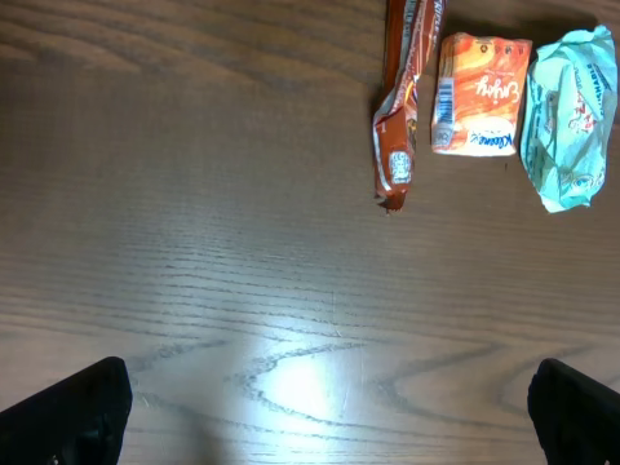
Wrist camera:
What gripper opening do I need for the packet at (485, 62) in centimeters? Answer in JSON. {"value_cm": 5.2}
How far is the long orange-brown snack wrapper from me, looking through this camera in centimeters? Answer in JSON. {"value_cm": 25.4}
I'm wondering how far the packet at (485, 62) is from the long orange-brown snack wrapper at (395, 165). (in centimeters) Answer in JSON. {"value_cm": 8.5}
Quick one: depth of the packet at (485, 62) in centimeters? Answer in JSON. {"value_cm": 25.7}
